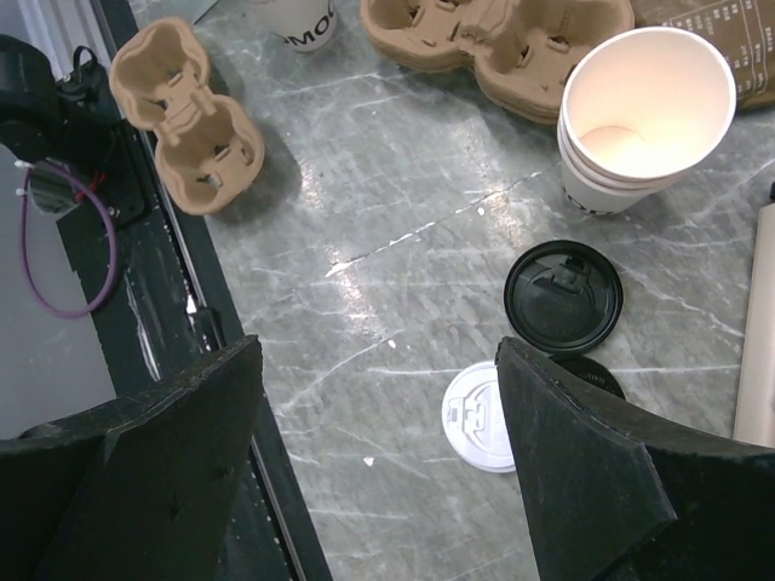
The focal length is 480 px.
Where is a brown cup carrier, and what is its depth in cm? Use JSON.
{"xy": [211, 144], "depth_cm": 48.3}
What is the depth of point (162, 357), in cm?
48.3
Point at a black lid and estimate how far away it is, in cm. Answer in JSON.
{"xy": [563, 297], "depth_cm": 39.3}
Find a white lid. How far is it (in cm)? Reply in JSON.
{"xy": [472, 410], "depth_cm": 38.7}
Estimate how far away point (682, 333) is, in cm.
37.7
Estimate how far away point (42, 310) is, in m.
0.52
